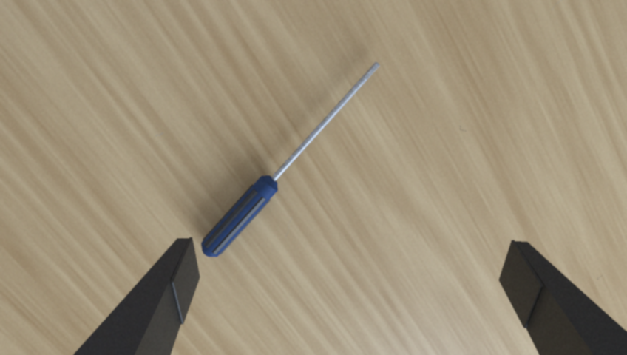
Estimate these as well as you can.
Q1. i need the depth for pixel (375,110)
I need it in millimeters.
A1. 222mm

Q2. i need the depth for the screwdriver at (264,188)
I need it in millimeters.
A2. 213mm

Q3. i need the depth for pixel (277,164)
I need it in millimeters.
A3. 223mm

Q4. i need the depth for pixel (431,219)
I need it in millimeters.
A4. 241mm

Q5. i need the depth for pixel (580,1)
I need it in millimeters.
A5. 221mm

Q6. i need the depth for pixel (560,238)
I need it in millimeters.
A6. 254mm

